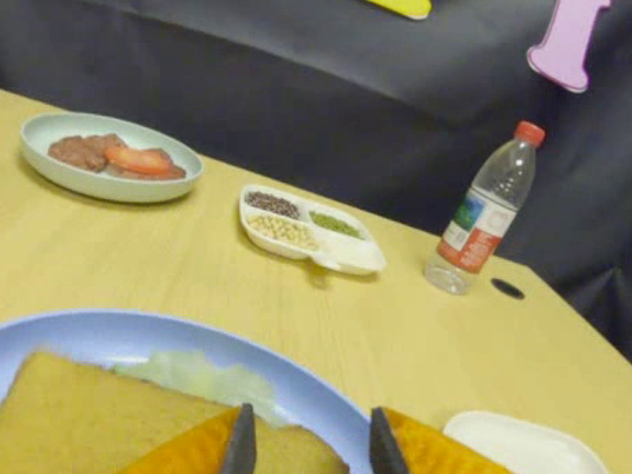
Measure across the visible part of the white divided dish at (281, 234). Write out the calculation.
Physical size ≈ 16.7 cm
Edge pixels: (238, 210), (382, 251)
Size in the image = √((382 − 238)² + (251 − 210)²) = 150 px
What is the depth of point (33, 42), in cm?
59.8
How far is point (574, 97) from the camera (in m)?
0.807
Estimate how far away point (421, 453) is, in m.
0.103
